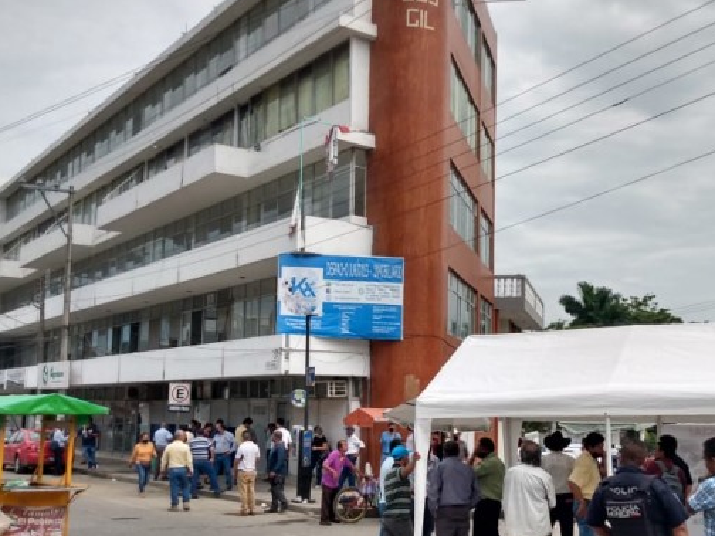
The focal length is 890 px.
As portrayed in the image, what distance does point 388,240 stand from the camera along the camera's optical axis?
92.3 ft

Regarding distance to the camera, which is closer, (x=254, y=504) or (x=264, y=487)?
(x=254, y=504)

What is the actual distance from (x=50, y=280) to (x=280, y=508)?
124 feet

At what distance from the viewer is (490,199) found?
38336 millimetres

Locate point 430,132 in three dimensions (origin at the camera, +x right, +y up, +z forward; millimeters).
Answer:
(2305, 4230, 28147)

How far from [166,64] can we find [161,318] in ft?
36.5

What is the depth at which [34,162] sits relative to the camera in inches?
2332

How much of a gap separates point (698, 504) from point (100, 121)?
4653 cm

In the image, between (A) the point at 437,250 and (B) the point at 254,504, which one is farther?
(A) the point at 437,250

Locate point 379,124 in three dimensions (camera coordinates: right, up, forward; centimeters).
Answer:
(72, 452, 2850)

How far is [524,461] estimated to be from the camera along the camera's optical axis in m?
9.92

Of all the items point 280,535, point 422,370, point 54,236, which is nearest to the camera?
point 280,535

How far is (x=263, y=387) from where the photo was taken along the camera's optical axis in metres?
31.4

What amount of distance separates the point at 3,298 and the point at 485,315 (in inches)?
1577

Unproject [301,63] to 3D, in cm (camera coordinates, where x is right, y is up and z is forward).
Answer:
(-187, 697, 3118)

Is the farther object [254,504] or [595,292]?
[595,292]

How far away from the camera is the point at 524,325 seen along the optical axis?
143 feet

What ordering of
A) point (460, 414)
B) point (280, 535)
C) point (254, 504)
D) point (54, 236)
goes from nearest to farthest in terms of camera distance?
1. point (460, 414)
2. point (280, 535)
3. point (254, 504)
4. point (54, 236)

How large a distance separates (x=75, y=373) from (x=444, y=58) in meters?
25.0

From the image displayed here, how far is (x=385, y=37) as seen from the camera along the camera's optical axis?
28.6 metres

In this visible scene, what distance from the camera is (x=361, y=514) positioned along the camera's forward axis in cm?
1872

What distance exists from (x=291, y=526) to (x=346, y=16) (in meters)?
16.8

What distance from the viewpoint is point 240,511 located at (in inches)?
805
